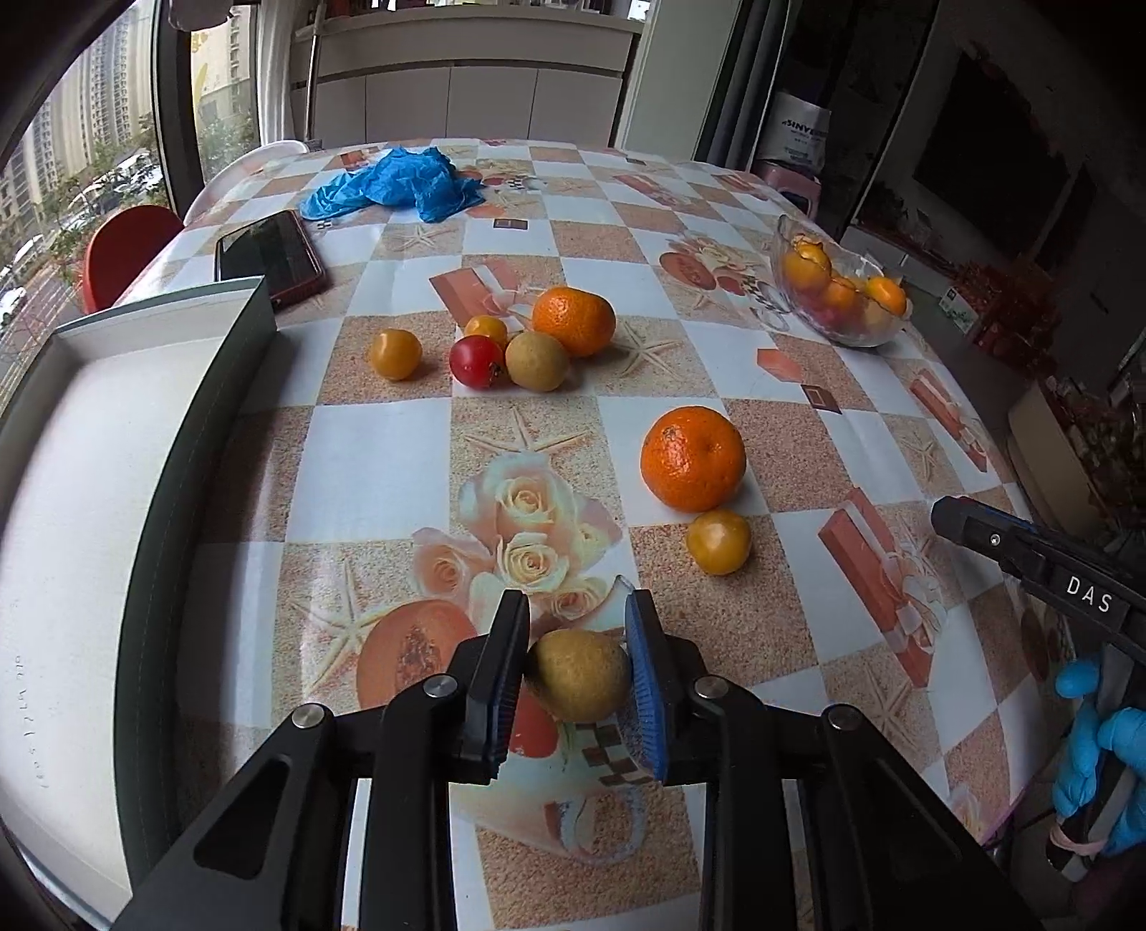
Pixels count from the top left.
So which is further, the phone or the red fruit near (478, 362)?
The phone.

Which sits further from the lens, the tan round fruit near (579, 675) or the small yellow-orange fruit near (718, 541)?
The small yellow-orange fruit.

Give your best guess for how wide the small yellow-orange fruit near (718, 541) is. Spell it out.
One inch.

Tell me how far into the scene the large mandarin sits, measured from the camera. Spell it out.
Six inches.

